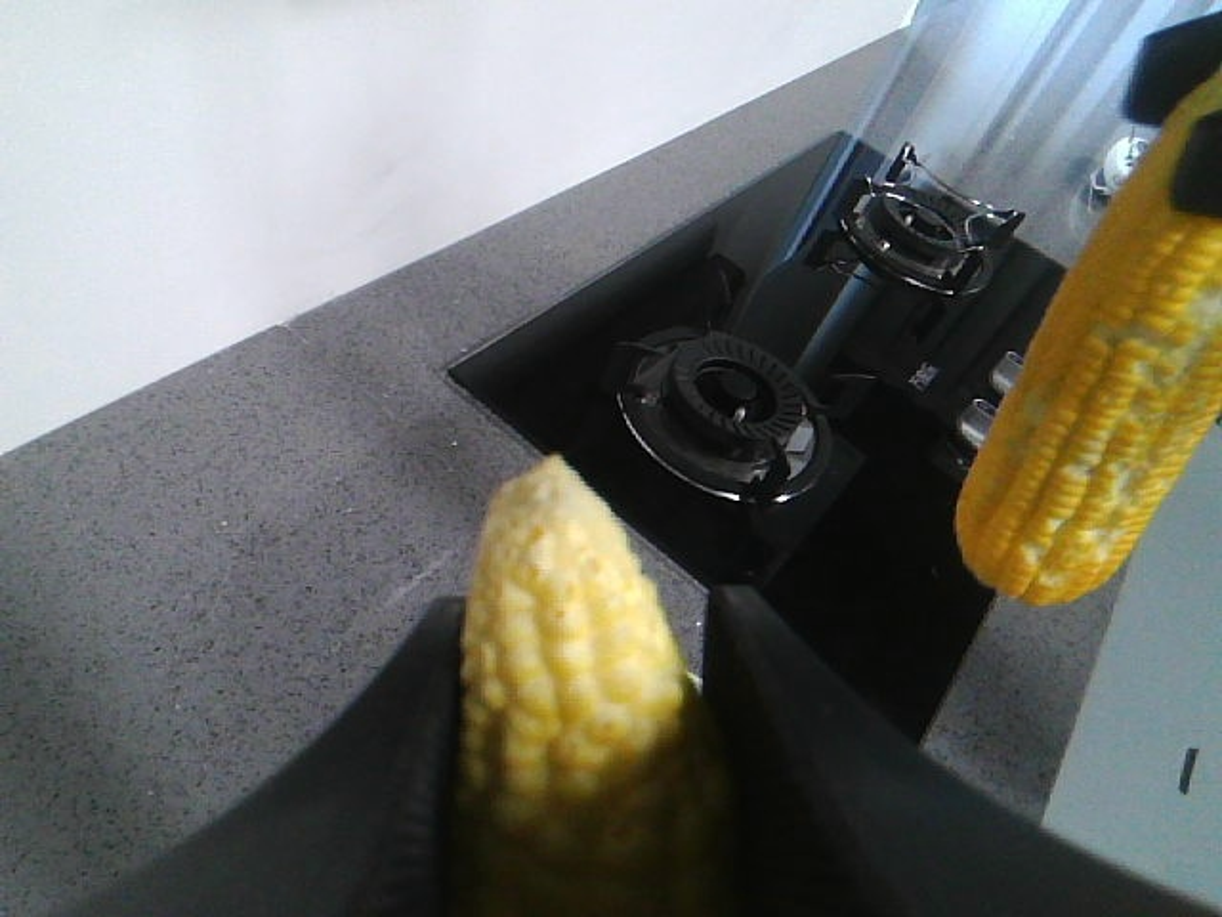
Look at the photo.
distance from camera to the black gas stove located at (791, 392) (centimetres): 74
